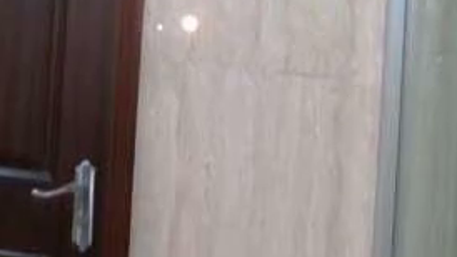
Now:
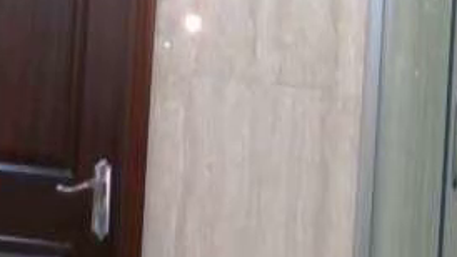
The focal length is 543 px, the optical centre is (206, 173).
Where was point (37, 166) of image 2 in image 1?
[10, 167]
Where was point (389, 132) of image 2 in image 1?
[413, 128]
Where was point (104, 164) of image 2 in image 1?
[86, 165]
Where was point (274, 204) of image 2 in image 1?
[281, 211]
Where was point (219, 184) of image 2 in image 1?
[217, 188]
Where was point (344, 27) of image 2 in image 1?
[360, 8]
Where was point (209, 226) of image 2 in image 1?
[206, 236]
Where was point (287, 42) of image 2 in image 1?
[296, 25]
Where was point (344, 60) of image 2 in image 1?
[361, 46]
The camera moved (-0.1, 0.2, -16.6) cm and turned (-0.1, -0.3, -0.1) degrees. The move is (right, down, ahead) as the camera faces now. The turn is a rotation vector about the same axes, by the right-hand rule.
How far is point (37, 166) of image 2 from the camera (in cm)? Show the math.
Same point in image 1: (10, 167)
Lens distortion: small
Without the rotation = (10, 167) rotated by (0.1, 0.3, 0.1) degrees = (13, 166)
Parallax in x = 13 - 37 = -24 px
Pixels from centre = 13 - 206 = -193 px
Depth = (focal length * move right - pixels from centre * move ahead) / parallax = (543 * (-0.1) - (-193) * (-16.6)) / (-24) = (-54.3 - 3203.8) / (-24) = -3258.1 / (-24) = 135.8 cm
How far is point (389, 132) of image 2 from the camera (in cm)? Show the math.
Same point in image 1: (413, 128)
Lens distortion: small, but non-square pixels can throw off triangulation
Estimated depth ~ 123.1 cm
